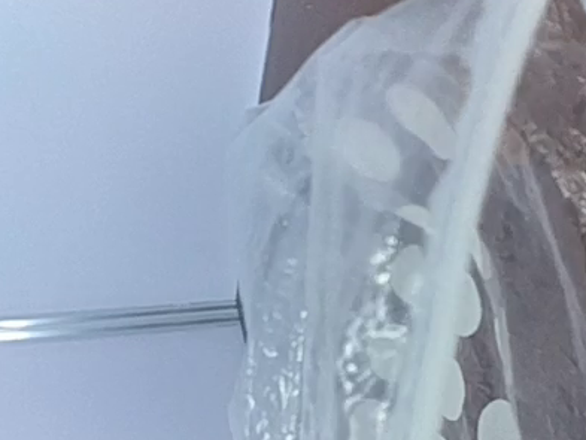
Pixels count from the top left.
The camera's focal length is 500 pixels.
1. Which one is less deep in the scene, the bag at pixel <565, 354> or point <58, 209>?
the bag at pixel <565, 354>
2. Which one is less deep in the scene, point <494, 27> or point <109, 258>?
point <494, 27>
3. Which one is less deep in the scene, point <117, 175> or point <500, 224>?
point <500, 224>
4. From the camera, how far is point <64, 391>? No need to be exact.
0.68 meters
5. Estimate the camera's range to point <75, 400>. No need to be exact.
0.67 meters
